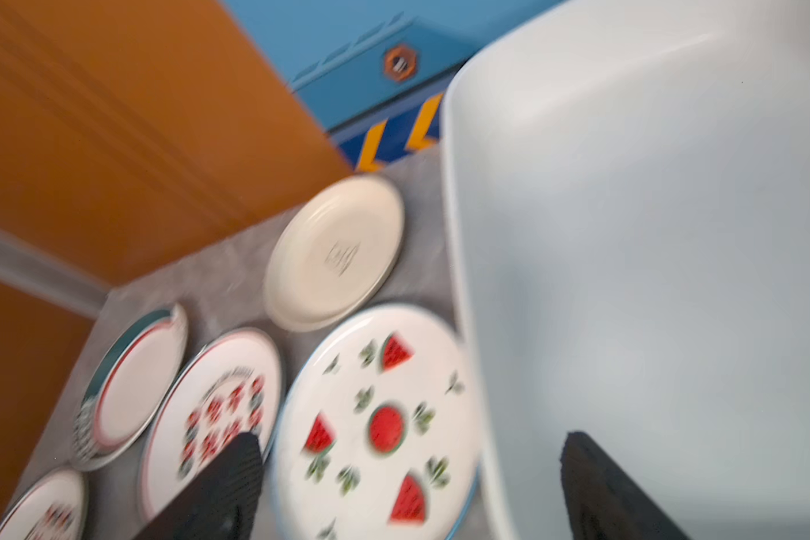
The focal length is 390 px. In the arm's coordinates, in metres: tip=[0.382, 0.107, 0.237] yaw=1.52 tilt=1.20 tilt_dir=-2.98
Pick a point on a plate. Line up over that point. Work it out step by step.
Plate: at (335, 251)
Spot straight below the gripper: (570, 518)
Error right in the image: about -0.218 m
Error up in the image: about 0.270 m
Image right, in the arm's axes = (cos(yaw), sin(yaw)) = (cos(1.52), sin(1.52)) = (0.051, 0.999)
Image up, in the arm's axes = (-sin(yaw), cos(yaw)) = (-0.999, 0.051)
Move = error right * image right + error up * image up = -0.218 * (0.051, 0.999) + 0.270 * (-0.999, 0.051) = (-0.281, -0.204) m
Target = tip + move = (0.382, 0.107) + (-0.281, -0.204) = (0.101, -0.097) m
Length of the move = sqrt((-0.281)^2 + (-0.204)^2) = 0.347 m
Already lined up (within 0.02 m)? 0.347 >= 0.02, so no
